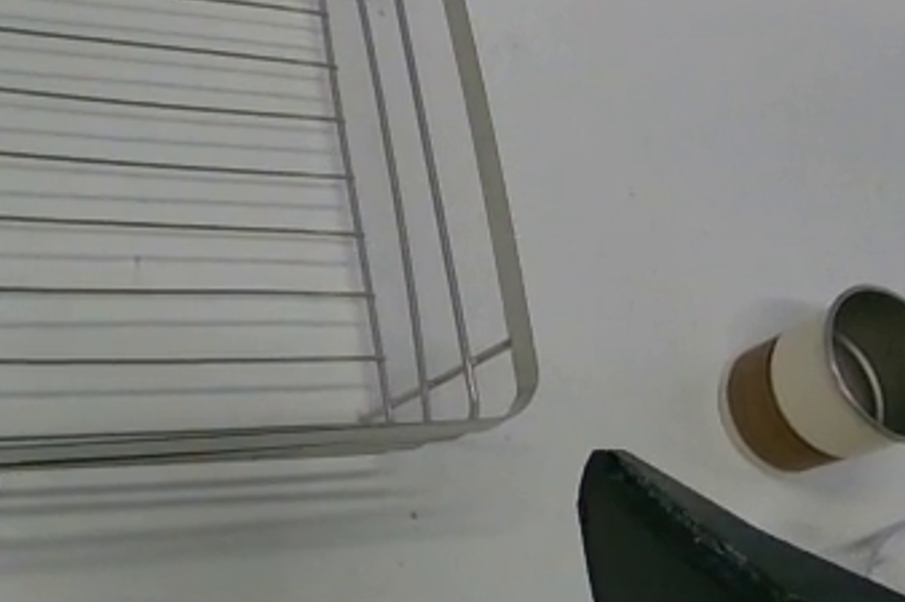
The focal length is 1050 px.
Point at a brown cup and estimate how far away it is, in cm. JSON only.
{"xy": [823, 402], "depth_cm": 48.0}
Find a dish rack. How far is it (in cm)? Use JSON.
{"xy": [9, 84], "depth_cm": 46.4}
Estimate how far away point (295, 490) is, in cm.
44.6
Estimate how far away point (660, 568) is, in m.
0.116
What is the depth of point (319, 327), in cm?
47.8
